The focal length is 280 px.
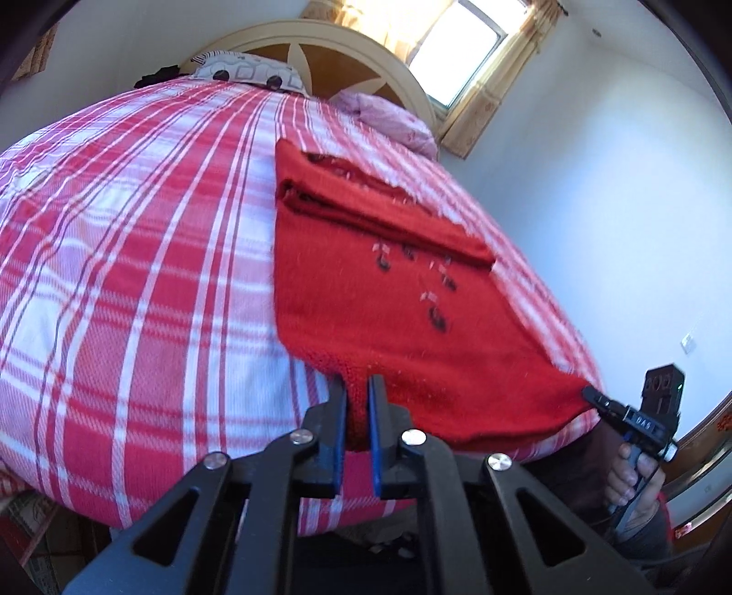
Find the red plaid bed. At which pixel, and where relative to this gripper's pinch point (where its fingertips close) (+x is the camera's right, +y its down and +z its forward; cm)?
(137,252), offset (-17.1, -8.1, 3.5)

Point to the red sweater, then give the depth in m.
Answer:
[366,284], 0.268 m

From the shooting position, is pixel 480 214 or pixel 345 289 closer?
pixel 345 289

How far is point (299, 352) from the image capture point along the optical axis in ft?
0.579

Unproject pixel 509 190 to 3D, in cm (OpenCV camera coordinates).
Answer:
(126.6, -101.1, 190.9)

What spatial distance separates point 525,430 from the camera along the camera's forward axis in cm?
21.5

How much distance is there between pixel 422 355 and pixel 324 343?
9.4 cm

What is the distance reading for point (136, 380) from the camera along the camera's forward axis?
0.389 feet

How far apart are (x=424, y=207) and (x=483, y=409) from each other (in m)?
0.452

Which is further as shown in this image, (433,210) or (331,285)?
(433,210)

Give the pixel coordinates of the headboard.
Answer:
[338, 60]

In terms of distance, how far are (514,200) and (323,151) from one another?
1.981m

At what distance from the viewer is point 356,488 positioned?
0.147 m

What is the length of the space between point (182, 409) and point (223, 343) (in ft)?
0.171

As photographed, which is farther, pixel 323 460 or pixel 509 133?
pixel 509 133

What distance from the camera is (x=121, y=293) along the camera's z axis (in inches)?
5.51

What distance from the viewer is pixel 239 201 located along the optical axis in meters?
0.274

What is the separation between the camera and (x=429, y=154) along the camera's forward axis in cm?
141.8

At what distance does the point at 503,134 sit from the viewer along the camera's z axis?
68.75 inches

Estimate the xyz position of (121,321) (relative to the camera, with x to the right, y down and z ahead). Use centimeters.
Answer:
(-14.9, 0.6, 13.1)
